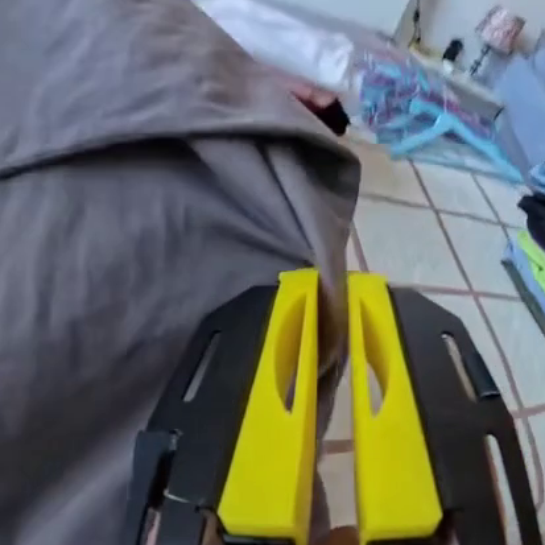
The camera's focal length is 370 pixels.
The camera is separated from point column 418, row 131 by 33.9 inches.
Of the pair point column 483, row 541 and point column 339, row 12, the one farther out is point column 339, row 12.
Between point column 519, row 327 and point column 478, row 90, the greater distance from the camera belongs to point column 478, row 90.
The distance between the lens and point column 393, row 217 is 24.0 inches.
The depth of point column 415, row 490 is 2.2 inches.
As the crow flies, point column 483, row 541 to point column 519, row 327 is 23.2 inches.
